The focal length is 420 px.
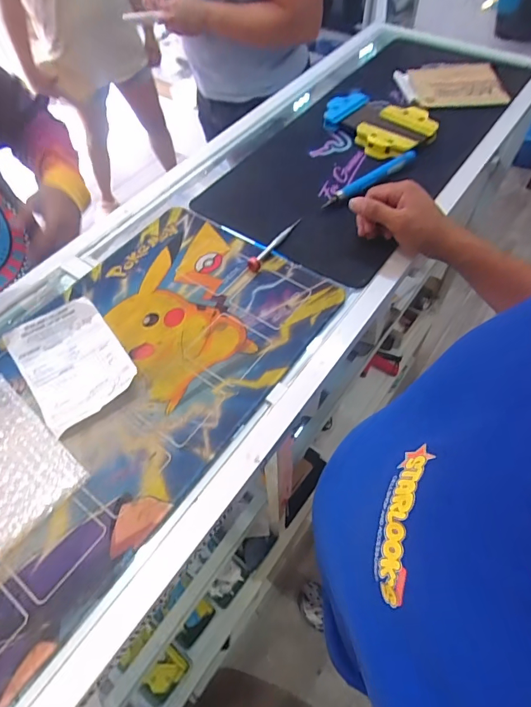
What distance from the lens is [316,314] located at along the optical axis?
1.673ft

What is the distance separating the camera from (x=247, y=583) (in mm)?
993

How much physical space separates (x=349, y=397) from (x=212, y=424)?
0.823m

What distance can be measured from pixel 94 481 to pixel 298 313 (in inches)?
11.24

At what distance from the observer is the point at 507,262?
51.3cm

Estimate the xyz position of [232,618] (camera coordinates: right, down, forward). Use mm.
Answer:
(-75, 612, 980)

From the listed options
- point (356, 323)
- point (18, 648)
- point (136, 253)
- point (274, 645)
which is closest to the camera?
point (18, 648)

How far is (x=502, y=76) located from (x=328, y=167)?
40.9cm

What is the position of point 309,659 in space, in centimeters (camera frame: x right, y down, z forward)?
(12.1, 84.6, 117.4)

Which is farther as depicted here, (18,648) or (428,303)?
(428,303)

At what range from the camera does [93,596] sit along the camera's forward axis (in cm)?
35.6

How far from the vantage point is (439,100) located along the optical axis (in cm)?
79.6

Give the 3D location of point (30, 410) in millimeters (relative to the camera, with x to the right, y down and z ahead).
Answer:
(-248, 60, 448)

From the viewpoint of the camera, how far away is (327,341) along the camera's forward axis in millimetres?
485

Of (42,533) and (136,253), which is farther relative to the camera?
(136,253)

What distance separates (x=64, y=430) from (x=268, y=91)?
4.295 ft

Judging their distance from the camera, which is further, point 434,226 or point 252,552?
point 252,552

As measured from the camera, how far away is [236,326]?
0.505 metres

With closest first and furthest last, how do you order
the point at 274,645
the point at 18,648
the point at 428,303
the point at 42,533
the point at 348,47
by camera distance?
the point at 18,648 < the point at 42,533 < the point at 348,47 < the point at 274,645 < the point at 428,303

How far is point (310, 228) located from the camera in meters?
0.587

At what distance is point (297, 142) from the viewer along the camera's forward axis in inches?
27.44

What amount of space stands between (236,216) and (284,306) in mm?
272

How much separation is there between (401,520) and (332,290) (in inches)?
13.40
